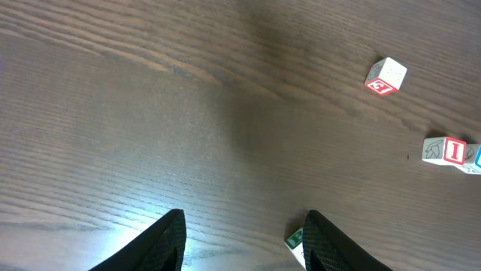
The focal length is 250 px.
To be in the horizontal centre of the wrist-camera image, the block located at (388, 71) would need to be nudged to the left.
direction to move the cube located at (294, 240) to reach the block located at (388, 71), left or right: right
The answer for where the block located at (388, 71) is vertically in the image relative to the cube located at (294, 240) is up.
